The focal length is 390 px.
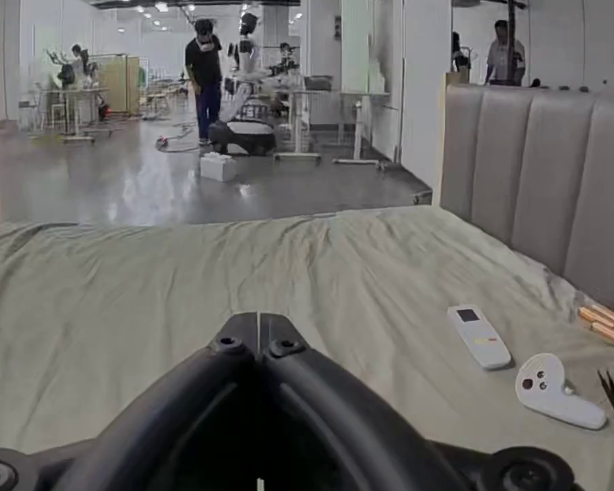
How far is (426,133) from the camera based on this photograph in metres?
2.823

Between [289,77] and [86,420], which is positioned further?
[289,77]

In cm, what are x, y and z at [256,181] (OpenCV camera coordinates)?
(-37.9, -47.4, 287.5)

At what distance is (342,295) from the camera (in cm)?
63.1

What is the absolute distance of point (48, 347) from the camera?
18.16 inches

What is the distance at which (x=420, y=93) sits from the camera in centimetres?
283.1

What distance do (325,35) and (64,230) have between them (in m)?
5.051

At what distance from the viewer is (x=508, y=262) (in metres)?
0.684

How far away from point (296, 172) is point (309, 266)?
2436mm

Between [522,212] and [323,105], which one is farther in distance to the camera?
[323,105]

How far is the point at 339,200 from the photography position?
2478mm

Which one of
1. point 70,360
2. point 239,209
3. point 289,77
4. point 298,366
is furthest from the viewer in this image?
point 289,77

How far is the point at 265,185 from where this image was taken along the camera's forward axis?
9.084 feet

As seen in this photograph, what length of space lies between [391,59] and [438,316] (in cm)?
339.3

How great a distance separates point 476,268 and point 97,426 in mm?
634

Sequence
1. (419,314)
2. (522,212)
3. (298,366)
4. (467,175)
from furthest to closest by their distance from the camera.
(467,175) → (522,212) → (419,314) → (298,366)

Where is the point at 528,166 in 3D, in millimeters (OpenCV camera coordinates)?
(455, -137, 709)

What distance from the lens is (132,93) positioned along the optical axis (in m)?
5.432

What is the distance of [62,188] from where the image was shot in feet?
8.650

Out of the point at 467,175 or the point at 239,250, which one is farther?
the point at 467,175

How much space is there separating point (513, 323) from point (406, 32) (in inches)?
119.88

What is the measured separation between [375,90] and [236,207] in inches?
85.59

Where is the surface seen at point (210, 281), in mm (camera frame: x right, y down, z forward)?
(-164, 66, 661)
